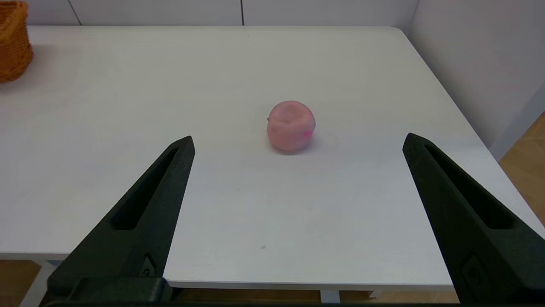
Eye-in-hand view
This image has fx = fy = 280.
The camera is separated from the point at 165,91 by 0.45 metres.
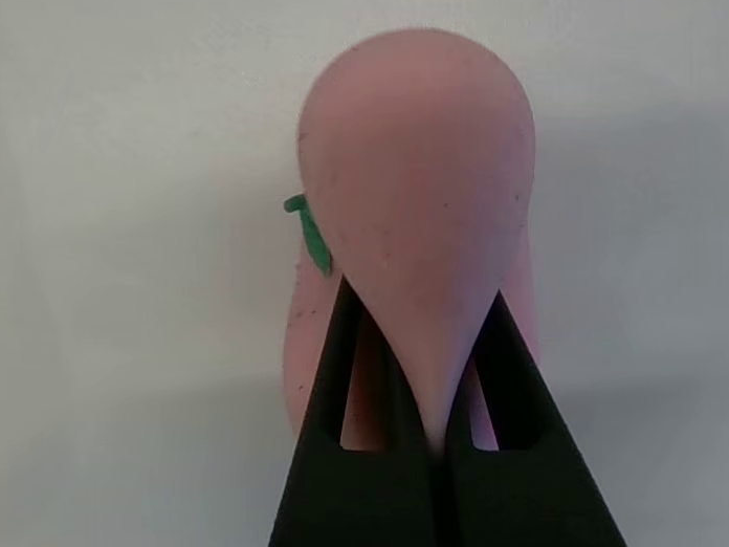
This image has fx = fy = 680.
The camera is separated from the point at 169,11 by 0.15 metres.
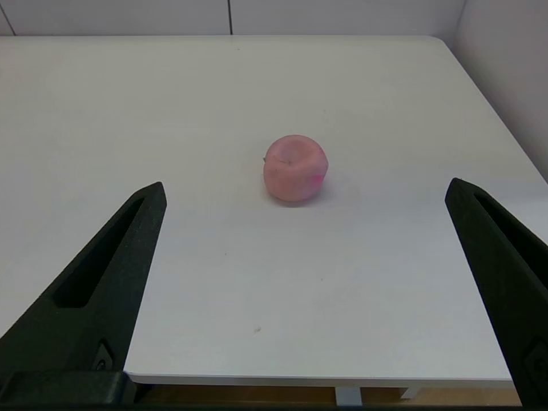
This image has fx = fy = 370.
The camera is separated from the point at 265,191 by 0.36 metres.
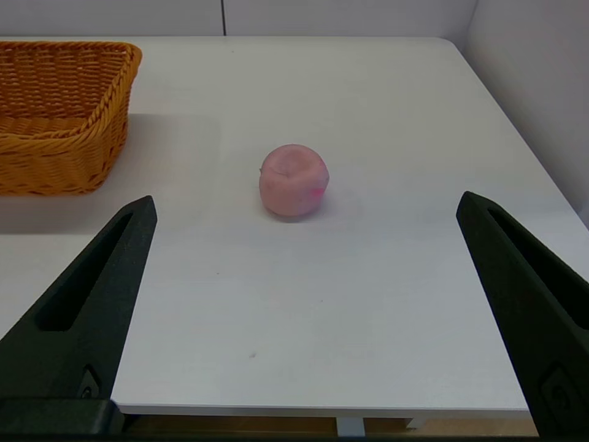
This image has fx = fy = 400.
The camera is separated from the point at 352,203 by 0.36 metres.
